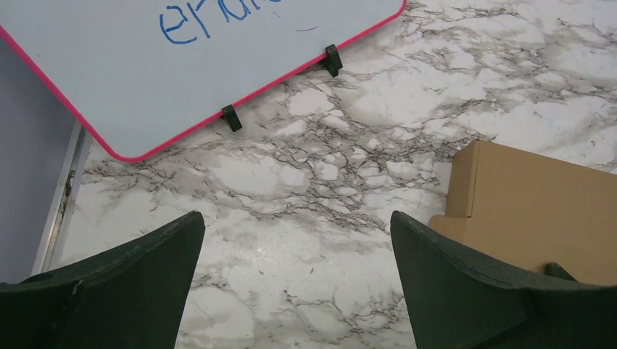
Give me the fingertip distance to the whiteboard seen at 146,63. around 26.8 centimetres
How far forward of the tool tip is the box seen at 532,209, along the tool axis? around 10.4 centimetres
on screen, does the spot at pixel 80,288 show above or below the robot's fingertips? below
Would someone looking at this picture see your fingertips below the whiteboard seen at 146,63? yes
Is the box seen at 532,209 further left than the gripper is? no
